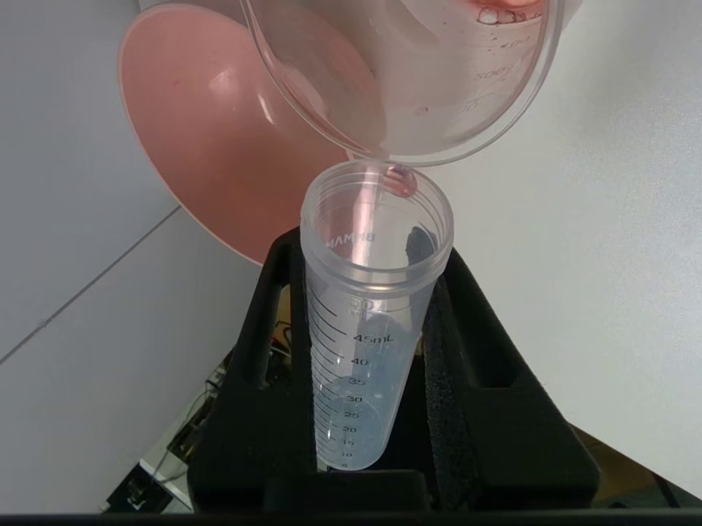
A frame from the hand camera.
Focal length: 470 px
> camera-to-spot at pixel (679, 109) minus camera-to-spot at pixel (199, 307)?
Just about -15.1 inches.
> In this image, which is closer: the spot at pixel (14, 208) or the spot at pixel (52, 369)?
The spot at pixel (14, 208) is nearer.
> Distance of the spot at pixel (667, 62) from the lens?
7.1 inches or so.
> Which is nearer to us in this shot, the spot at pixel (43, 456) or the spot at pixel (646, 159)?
The spot at pixel (646, 159) is in front.
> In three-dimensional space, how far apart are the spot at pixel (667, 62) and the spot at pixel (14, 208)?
I'd say 13.8 inches.
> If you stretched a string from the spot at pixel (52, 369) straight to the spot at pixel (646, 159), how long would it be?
Estimated: 17.4 inches.
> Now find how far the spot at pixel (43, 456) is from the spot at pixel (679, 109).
Best guess: 21.2 inches.
